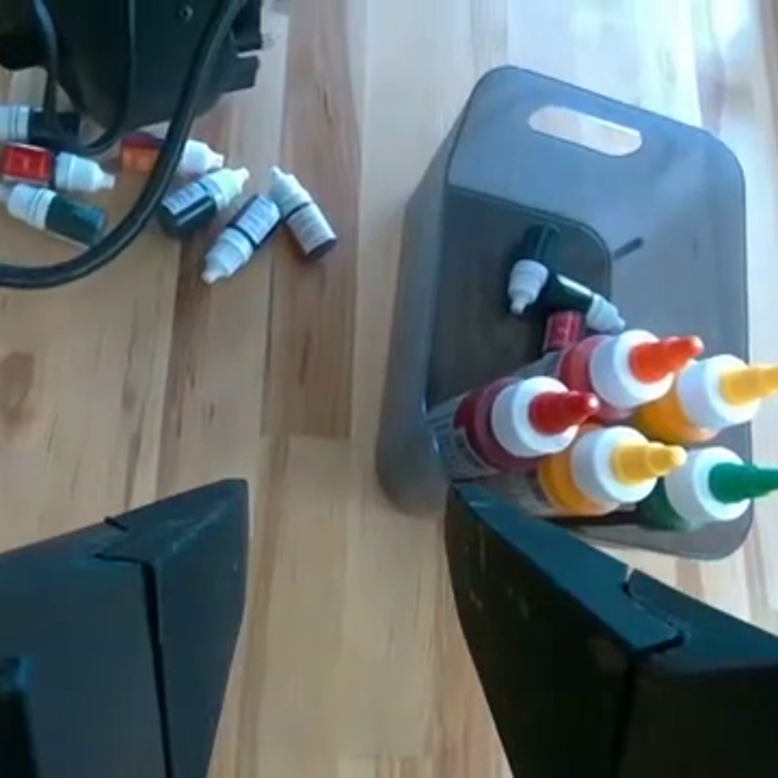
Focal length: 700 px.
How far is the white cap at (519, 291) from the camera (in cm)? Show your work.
Actual size ≈ 2.8 cm
Endpoints: (510, 310), (535, 260)
Apparent size = sqrt((535 - 510)^2 + (310 - 260)^2) = 56 px
Distance from the camera = focal length * actual size / apparent size = 700 * 2.8 / 56 = 35.0 cm
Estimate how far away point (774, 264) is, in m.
0.423
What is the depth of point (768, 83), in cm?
46.0
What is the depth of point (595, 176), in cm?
34.7
